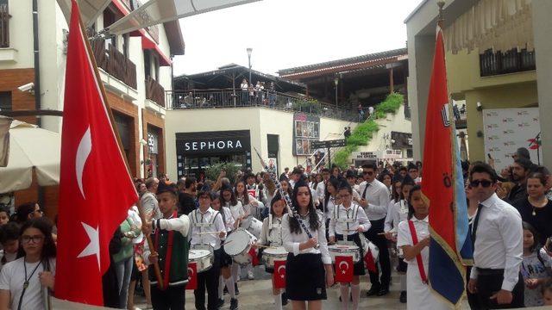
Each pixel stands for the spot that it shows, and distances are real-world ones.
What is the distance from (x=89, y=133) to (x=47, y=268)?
118cm

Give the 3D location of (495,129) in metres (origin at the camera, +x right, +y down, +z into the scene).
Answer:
(5.13, -0.59, 12.22)

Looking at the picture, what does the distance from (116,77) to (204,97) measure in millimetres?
11659

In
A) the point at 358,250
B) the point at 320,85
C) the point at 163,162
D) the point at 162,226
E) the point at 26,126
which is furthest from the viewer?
the point at 320,85

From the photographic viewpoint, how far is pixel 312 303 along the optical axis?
18.9ft

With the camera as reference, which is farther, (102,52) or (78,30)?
(102,52)

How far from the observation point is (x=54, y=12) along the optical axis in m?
12.6

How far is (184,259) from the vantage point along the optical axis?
5.71m

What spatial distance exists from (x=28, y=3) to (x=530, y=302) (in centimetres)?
1242

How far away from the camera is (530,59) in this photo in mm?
14953

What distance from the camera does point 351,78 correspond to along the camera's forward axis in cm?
3988

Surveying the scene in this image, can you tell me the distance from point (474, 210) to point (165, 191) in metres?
3.18

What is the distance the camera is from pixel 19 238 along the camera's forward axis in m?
4.35

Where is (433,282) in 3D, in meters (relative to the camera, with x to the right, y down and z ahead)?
(1.30, 1.06, 4.33)

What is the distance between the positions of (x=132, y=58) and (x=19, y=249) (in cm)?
1640

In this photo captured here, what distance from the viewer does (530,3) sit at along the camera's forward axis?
29.3ft

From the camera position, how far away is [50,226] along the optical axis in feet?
13.8

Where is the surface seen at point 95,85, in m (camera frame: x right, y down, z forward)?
(-1.36, -0.52, 3.95)

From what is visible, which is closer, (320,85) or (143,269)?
(143,269)

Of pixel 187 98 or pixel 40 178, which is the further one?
pixel 187 98

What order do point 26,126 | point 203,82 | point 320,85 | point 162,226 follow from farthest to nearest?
point 320,85 > point 203,82 > point 26,126 > point 162,226

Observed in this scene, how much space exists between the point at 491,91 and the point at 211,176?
42.5ft

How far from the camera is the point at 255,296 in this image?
354 inches
